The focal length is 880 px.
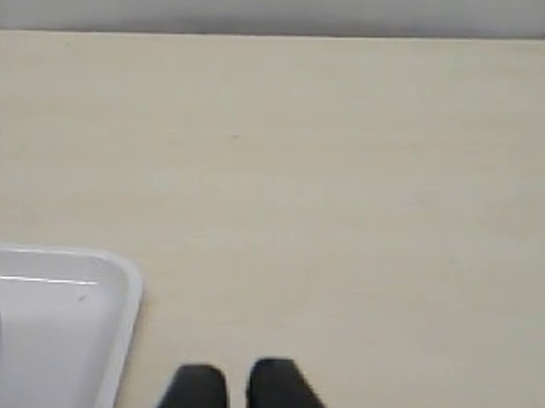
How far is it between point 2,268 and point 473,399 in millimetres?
233

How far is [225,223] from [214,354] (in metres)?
0.107

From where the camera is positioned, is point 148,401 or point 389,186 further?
point 389,186

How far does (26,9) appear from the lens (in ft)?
2.416

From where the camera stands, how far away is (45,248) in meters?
0.439

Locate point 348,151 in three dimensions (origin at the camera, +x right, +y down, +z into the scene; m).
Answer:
(0.047, -0.033, 0.564)

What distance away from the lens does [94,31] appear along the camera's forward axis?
2.471 ft

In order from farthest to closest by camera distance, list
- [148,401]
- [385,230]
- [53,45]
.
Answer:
1. [53,45]
2. [385,230]
3. [148,401]

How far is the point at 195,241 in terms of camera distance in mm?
472

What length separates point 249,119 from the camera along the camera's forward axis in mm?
594

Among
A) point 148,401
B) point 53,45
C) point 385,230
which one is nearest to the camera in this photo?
point 148,401

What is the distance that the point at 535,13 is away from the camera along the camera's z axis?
771 millimetres

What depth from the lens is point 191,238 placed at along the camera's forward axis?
0.475 metres

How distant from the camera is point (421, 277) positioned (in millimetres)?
458

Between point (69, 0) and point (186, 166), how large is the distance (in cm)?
27.4

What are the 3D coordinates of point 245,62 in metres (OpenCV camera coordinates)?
(-0.021, -0.107, 0.671)

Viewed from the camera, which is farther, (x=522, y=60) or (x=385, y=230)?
(x=522, y=60)

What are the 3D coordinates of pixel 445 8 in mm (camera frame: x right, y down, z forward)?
(144, -164, 763)

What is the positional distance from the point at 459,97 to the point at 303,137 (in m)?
0.131

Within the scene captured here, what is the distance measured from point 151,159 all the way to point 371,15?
0.299 m

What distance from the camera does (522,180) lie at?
1.796ft

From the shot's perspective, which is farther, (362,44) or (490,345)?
(362,44)

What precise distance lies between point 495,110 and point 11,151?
326 millimetres
